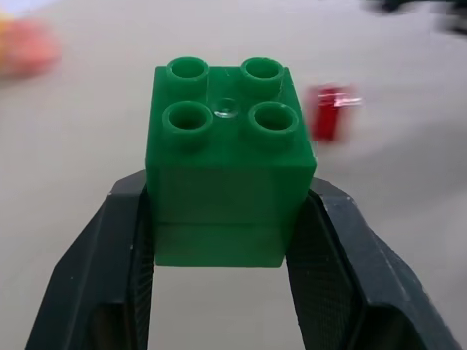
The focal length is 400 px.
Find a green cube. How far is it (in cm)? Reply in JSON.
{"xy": [231, 162], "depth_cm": 7.6}
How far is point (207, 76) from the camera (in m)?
0.088
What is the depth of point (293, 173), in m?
0.076
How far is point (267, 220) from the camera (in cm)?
8.6
